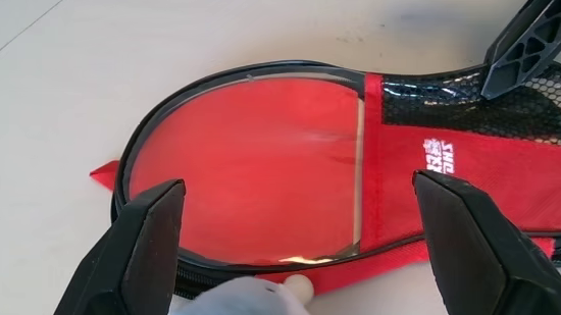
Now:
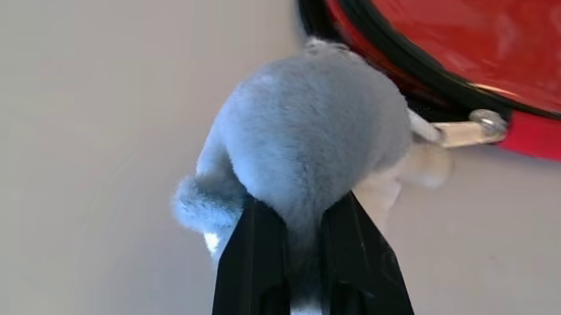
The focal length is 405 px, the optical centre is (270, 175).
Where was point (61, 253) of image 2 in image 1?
out of view
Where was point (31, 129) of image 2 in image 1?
out of view
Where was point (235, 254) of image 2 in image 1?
on the gripper
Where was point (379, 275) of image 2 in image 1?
on the gripper
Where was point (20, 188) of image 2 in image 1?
out of view
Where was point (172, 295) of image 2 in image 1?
out of view
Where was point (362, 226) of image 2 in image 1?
on the gripper
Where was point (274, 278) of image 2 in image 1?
on the gripper
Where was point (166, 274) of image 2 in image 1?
out of view
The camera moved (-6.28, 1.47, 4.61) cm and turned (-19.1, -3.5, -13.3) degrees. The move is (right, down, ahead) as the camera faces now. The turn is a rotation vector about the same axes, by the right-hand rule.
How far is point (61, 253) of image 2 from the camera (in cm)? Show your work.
Match in image 1: out of view, so can't triangulate
Estimated depth ≈ 17.0 cm
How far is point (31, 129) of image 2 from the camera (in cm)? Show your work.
Match in image 1: out of view, so can't triangulate
Estimated depth ≈ 19.1 cm
